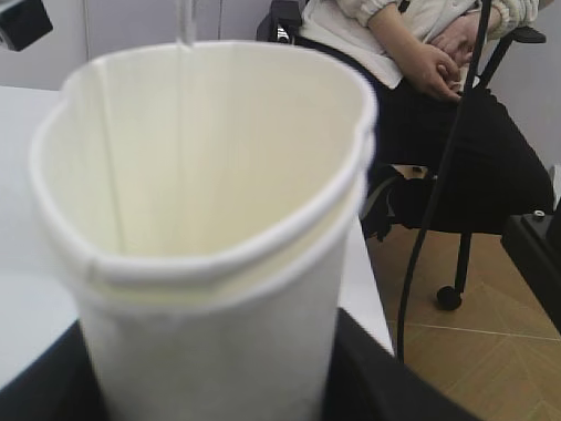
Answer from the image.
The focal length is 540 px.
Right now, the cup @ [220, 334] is 4.8 centimetres from the gripper tips.
